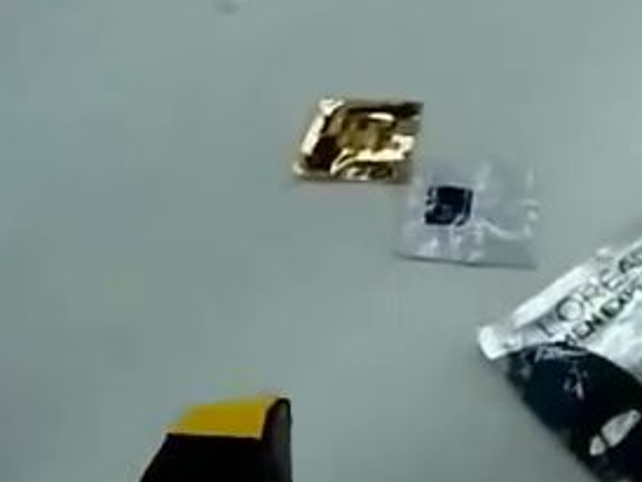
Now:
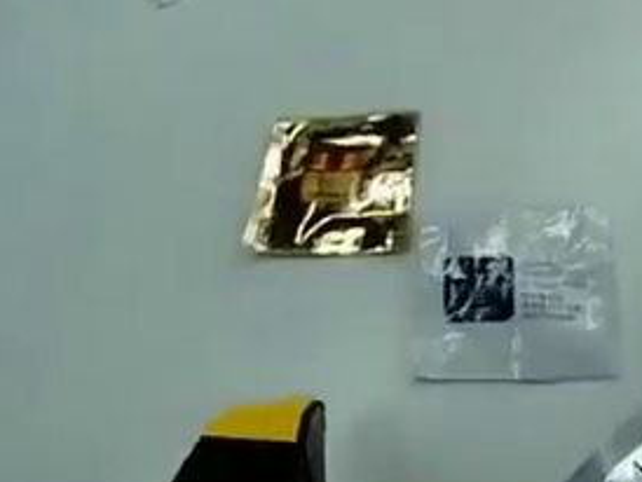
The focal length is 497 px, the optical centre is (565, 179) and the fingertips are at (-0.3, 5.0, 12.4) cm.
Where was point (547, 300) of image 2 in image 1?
[493, 218]
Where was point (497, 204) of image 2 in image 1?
[473, 160]
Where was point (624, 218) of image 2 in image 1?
[553, 176]
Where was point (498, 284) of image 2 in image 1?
[461, 205]
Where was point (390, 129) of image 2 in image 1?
[402, 111]
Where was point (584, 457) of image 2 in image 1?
[503, 314]
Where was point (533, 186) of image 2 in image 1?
[502, 152]
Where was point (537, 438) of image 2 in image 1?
[473, 299]
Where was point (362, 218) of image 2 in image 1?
[376, 161]
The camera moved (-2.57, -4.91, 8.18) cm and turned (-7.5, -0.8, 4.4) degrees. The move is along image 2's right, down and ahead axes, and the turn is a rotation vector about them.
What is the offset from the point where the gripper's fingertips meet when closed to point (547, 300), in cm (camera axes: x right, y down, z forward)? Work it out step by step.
In image 1: (493, 218)
Lens distortion: small
Corrected for the turn = (493, 218) rotated by (7.5, 0.8, -4.4) degrees = (501, 158)
Disparity in y = 158 - 300 = -142 px
Pixels from centre = 158 - 179 = -21 px
Depth = (focal length * move down - pixels from centre * move ahead) / disparity = (497 * (-4.91) - (-21) * 8.18) / (-142) = (-2440.27 - (-171.78)) / (-142) = -2268.49 / (-142) = 16.0 cm
Right of the camera = (x - centre x) * depth / focal length = (547 - 565) * 16.0 / 497 = -0.6 cm
Down from the camera = (y - centre y) * depth / focal length = (300 - 179) * 16.0 / 497 = 3.9 cm
Offset = (right, down, depth) - fingertips = (-0.6, 3.9, 16.0) - (-0.3, 5.0, 12.4) = (-0.3, -1.1, 3.6) cm
Between the fingers? no
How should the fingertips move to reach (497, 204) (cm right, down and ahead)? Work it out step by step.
In image 1: (473, 160)
Lens distortion: small
Corrected for the turn = (473, 160) rotated by (7.5, 0.8, -4.4) degrees = (475, 101)
Disparity in y = 101 - 204 = -103 px
Pixels from centre = 101 - 179 = -78 px
Depth = (focal length * move down - pixels from centre * move ahead) / disparity = (497 * (-4.91) - (-78) * 8.18) / (-103) = (-2440.27 - (-638.04)) / (-103) = -1802.23 / (-103) = 17.5 cm
Right of the camera = (x - centre x) * depth / focal length = (497 - 565) * 17.5 / 497 = -2.4 cm
Down from the camera = (y - centre y) * depth / focal length = (204 - 179) * 17.5 / 497 = 0.9 cm
Offset = (right, down, depth) - fingertips = (-2.4, 0.9, 17.5) - (-0.3, 5.0, 12.4) = (-2.1, -4.1, 5.1) cm
Between the fingers? no
